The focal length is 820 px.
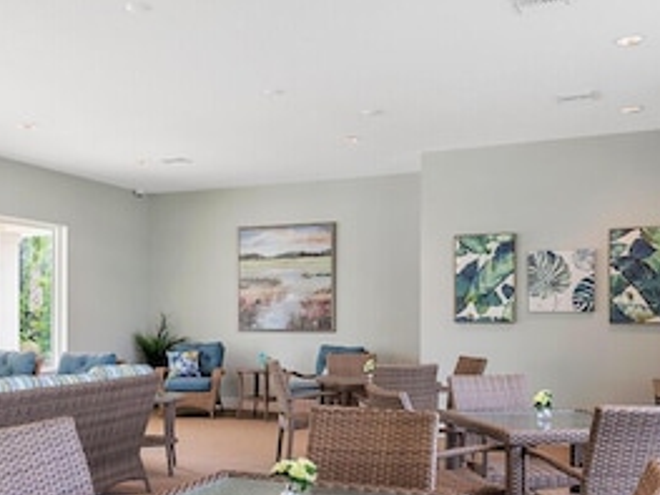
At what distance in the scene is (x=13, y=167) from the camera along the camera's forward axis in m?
8.59

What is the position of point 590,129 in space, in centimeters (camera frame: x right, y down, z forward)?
(234, -103, 775)

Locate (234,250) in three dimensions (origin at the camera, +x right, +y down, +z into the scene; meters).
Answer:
(-1.24, 0.06, 10.48)

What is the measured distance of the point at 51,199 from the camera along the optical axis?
29.8 feet

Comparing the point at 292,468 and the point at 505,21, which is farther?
the point at 505,21

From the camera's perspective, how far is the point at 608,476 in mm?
3283

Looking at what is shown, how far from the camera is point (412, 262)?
9.72 meters

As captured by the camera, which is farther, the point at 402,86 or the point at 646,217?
the point at 646,217

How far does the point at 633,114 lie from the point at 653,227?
44.6 inches

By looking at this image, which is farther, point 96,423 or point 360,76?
point 360,76

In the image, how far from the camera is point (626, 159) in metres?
7.88

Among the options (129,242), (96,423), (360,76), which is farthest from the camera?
(129,242)

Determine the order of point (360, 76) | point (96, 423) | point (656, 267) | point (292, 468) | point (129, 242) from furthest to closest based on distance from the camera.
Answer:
point (129, 242) > point (656, 267) > point (360, 76) > point (96, 423) > point (292, 468)

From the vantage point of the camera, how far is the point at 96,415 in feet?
15.7

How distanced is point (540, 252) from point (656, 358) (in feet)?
4.67

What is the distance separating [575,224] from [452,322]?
4.92 feet

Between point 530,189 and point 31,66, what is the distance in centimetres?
481

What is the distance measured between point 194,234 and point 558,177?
476 cm

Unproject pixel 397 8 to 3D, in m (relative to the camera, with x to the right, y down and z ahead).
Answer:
(0.35, -1.27, 4.63)

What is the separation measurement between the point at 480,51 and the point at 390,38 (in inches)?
25.6

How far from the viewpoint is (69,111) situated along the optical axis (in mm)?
6641

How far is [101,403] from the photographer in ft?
15.8

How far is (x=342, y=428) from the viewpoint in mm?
2934
